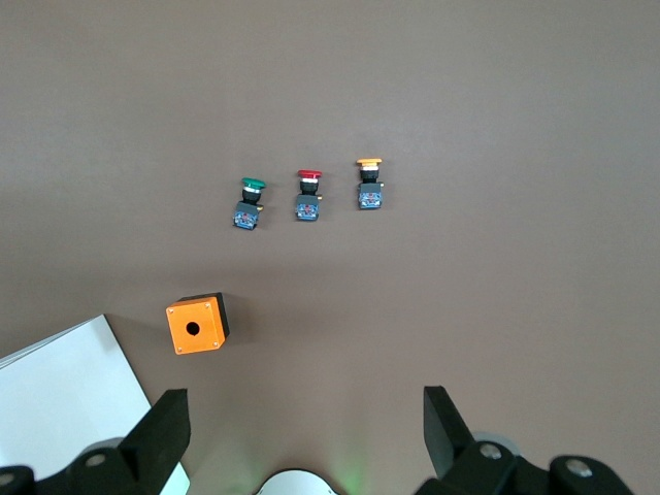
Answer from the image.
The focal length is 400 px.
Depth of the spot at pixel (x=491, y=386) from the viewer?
69.6 centimetres, roughly.
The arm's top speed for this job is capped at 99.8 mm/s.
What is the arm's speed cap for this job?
99.8 mm/s
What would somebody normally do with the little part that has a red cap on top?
It looks like a push button switch, which is pressed to turn an electrical circuit on or off.
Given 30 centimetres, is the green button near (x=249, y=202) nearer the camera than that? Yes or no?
no
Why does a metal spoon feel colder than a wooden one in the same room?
Metal conducts heat away from your hand faster than wood does.
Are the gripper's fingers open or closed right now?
The gripper is open, with a wide gap between its two black fingers.
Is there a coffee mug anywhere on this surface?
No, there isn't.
